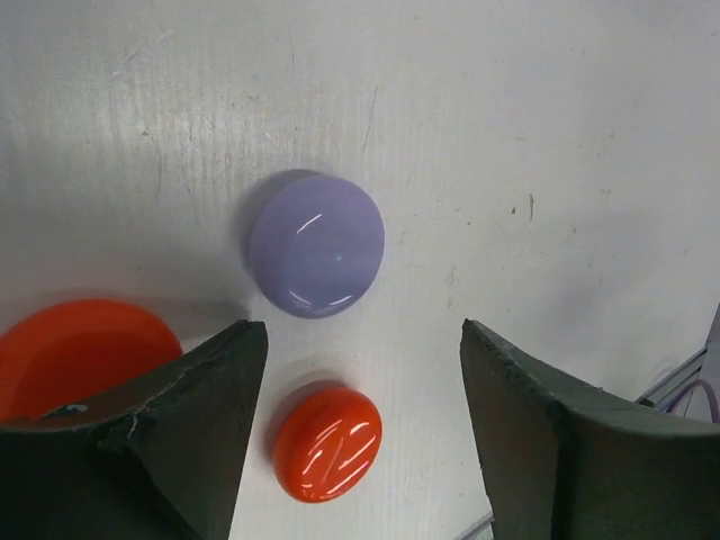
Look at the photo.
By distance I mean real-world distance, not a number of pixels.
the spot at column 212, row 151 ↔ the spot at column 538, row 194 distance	17.9 cm.
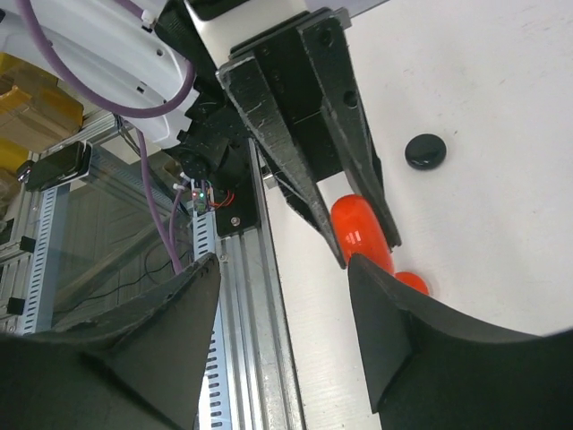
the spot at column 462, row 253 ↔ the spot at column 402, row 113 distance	21.3 cm.
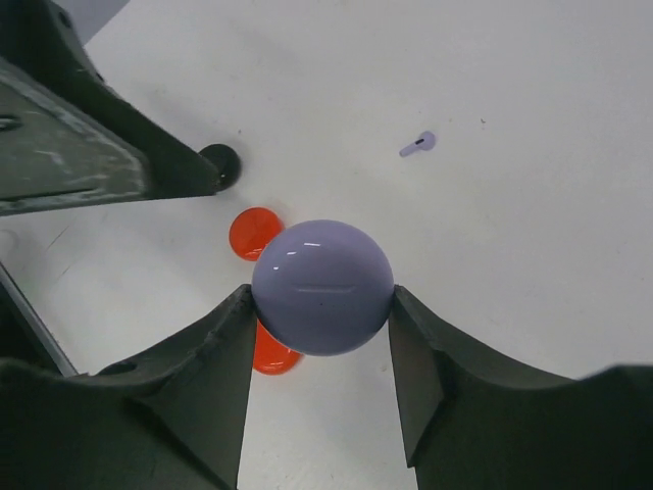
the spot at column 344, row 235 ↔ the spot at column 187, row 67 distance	42.2 cm.
